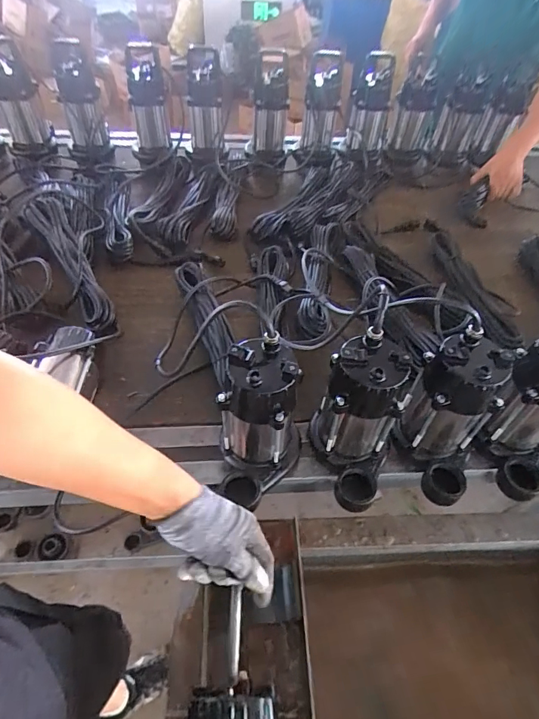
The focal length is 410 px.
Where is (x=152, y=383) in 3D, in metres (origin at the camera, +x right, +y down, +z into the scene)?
(-0.200, 0.040, 0.703)

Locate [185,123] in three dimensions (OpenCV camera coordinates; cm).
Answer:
(-22.9, -64.1, 111.9)

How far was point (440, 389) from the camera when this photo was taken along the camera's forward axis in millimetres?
527

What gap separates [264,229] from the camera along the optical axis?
92.9cm

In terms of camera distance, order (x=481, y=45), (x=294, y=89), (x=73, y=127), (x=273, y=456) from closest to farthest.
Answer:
(x=273, y=456) → (x=481, y=45) → (x=73, y=127) → (x=294, y=89)

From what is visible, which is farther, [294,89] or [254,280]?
[294,89]

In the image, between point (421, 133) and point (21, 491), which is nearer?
point (21, 491)

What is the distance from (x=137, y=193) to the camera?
3.512 ft

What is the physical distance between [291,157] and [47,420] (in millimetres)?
961

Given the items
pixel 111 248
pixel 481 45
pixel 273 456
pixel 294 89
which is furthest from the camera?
pixel 294 89

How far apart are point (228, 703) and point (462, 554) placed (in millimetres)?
390

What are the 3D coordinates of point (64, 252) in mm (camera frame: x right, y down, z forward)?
(-379, -198, 764)

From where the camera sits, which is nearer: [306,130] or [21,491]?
[21,491]

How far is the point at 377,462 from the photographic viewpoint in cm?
59.8

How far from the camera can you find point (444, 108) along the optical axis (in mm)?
1055

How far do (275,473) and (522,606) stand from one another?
45.5cm

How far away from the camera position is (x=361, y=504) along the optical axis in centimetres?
54.9

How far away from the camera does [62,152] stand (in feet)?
3.83

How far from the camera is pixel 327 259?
825mm

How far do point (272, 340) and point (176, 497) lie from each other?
0.660 feet

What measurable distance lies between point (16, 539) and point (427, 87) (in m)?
1.68

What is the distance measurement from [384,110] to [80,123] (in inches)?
30.79

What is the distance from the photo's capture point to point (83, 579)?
121.8 cm
